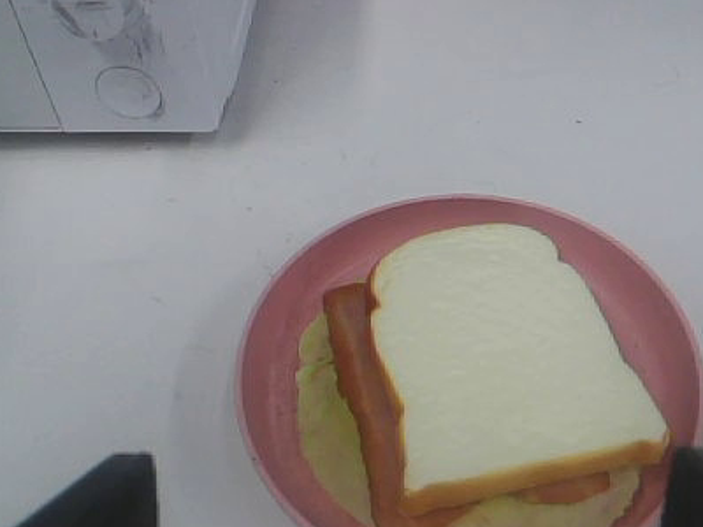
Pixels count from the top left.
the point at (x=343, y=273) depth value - 450 millimetres.
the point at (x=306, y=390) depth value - 401 millimetres.
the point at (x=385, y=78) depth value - 588 millimetres.
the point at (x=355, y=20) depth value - 635 millimetres.
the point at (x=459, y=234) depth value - 418 millimetres.
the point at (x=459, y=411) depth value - 353 millimetres.
